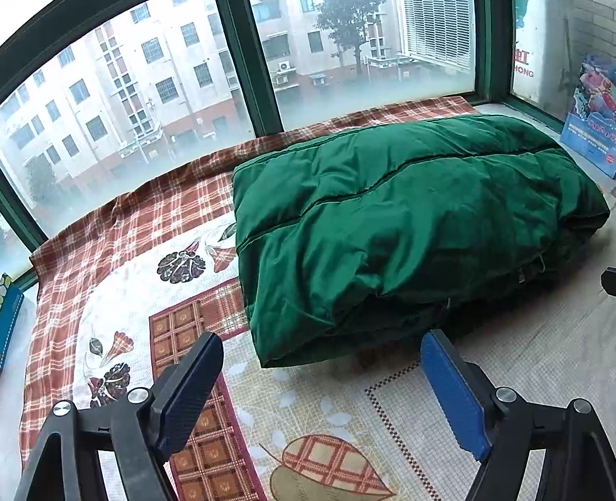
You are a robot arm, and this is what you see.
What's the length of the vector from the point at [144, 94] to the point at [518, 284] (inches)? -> 24.6 in
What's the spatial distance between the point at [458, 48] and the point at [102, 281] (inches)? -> 36.1 in
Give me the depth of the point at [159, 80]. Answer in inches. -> 16.6 in
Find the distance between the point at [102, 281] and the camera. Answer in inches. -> 16.4 in
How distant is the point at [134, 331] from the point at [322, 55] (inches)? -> 22.3 in
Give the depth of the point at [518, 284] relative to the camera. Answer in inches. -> 9.2 in
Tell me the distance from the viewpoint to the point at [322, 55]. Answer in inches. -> 19.1 in
